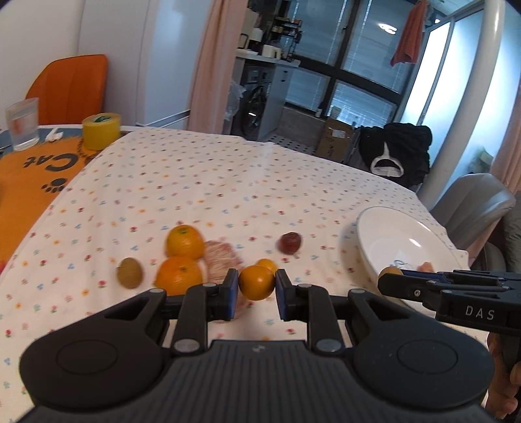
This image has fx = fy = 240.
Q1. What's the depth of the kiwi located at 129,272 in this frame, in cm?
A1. 18.7 centimetres

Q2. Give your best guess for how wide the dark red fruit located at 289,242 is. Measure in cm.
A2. 2.6 centimetres

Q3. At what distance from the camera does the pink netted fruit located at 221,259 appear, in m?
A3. 0.231 metres

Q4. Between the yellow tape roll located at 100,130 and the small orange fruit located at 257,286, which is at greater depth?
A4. The yellow tape roll

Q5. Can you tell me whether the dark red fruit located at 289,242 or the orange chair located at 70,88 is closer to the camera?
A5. The dark red fruit

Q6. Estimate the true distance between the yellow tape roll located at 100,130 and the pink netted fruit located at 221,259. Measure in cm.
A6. 33.8 centimetres

